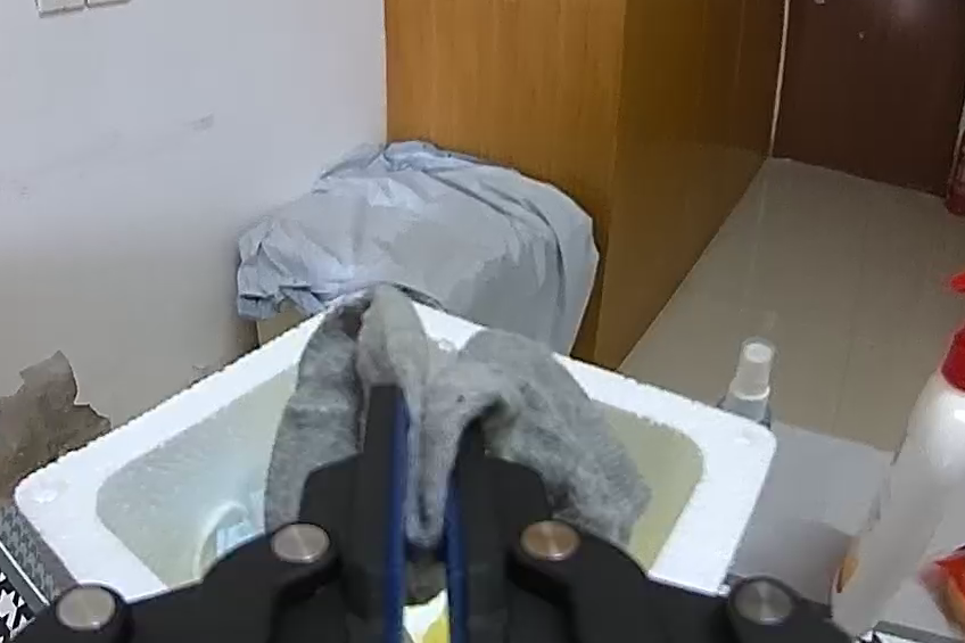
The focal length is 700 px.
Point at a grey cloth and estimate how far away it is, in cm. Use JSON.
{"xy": [491, 244], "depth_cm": 127.3}
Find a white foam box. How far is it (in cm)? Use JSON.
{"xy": [124, 511], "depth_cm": 18.8}
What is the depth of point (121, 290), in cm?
117.9
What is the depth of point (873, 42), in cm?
291.6
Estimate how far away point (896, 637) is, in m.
0.255
